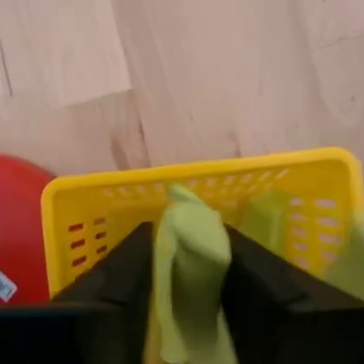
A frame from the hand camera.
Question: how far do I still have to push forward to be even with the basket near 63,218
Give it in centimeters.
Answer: It's 0.7 centimeters.

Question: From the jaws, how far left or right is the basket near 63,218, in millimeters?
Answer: Around 42 millimeters to the left.

